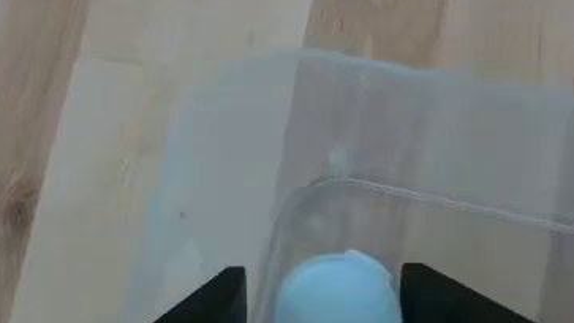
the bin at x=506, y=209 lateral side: Right
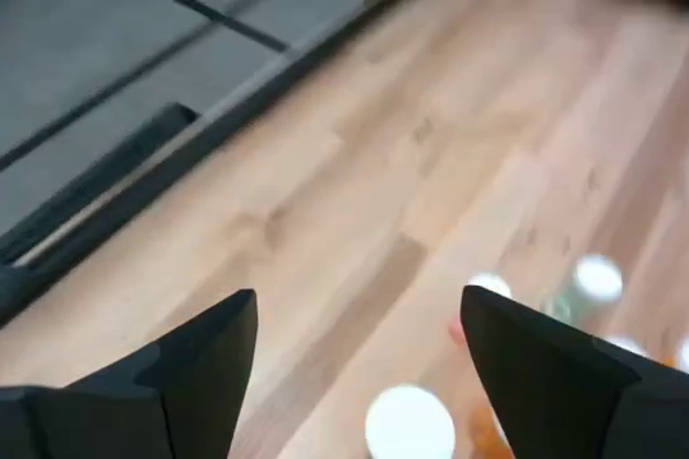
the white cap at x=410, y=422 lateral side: Right
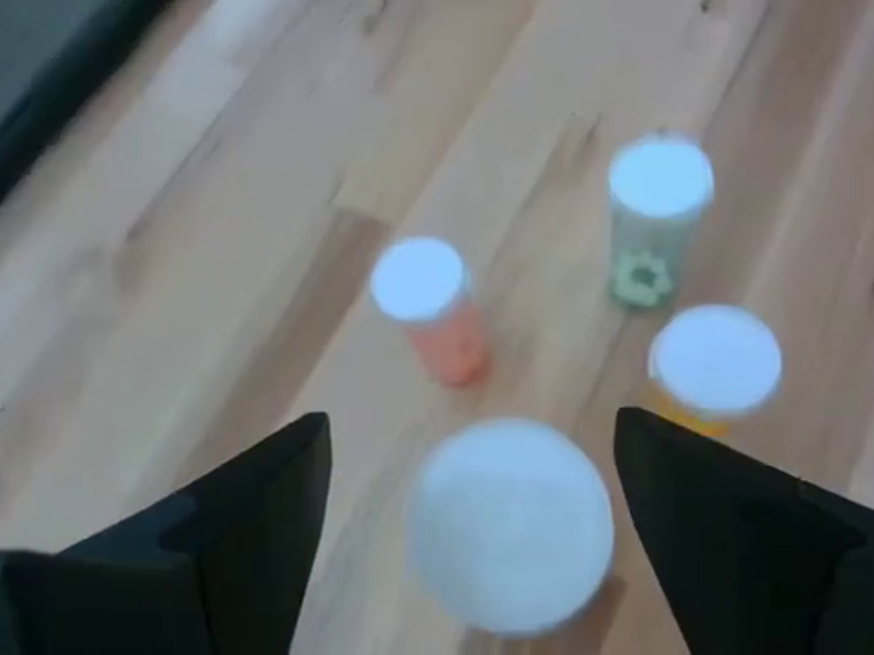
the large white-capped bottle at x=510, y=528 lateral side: Right
